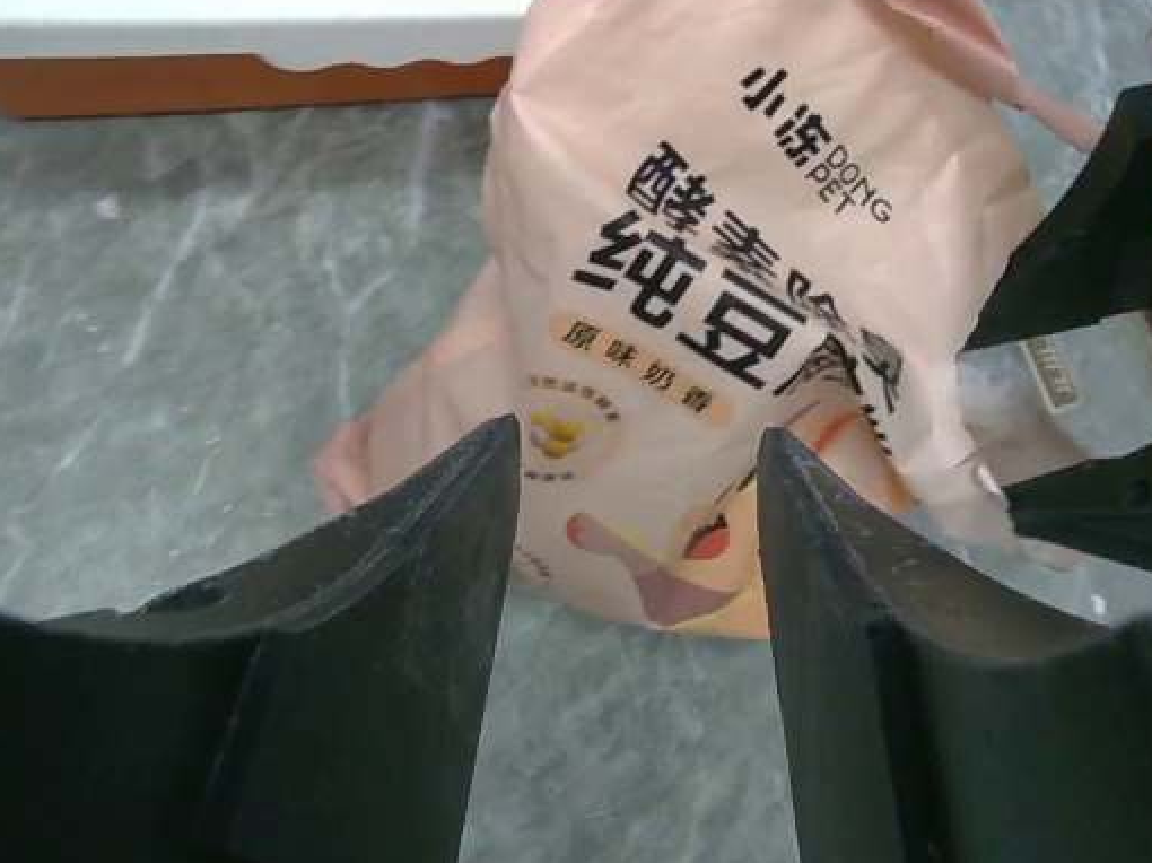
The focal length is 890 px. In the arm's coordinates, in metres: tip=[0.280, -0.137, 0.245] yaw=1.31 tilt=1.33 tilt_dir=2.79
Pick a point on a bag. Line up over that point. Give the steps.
Bag: pixel (762, 202)
Where the gripper would land: (454, 614)
Gap right in the image: about 0.048 m
Gap up in the image: about 0.088 m
Image right, in the arm's axes = (cos(yaw), sin(yaw)) = (cos(1.31), sin(1.31)) = (0.258, 0.966)
Image up, in the arm's axes = (-sin(yaw), cos(yaw)) = (-0.966, 0.258)
Move = gap right * image right + gap up * image up = 0.048 * (0.258, 0.966) + 0.088 * (-0.966, 0.258) = (-0.073, 0.069) m
New position = tip + move = (0.280, -0.137) + (-0.073, 0.069) = (0.207, -0.068) m
Distance to move = sqrt((-0.073)^2 + 0.069^2) = 0.100 m
Lined up to begin with (within 0.02 m)? 0.100 >= 0.02, so no
